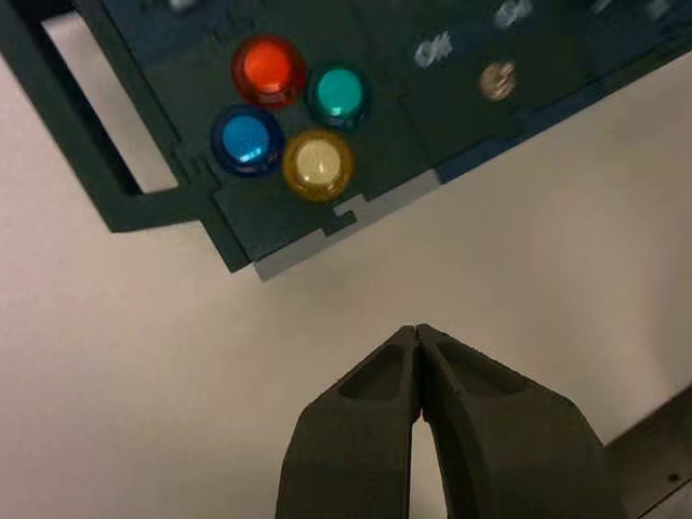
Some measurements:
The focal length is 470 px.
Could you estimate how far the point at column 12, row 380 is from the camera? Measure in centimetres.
approx. 30.5 centimetres
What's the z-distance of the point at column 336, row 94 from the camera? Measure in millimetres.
approx. 213 millimetres
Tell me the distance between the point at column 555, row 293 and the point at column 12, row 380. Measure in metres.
approx. 0.363 metres
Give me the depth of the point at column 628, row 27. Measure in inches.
approx. 9.3 inches
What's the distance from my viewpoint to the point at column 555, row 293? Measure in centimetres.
approx. 33.1 centimetres
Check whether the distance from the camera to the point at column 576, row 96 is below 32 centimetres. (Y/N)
Y
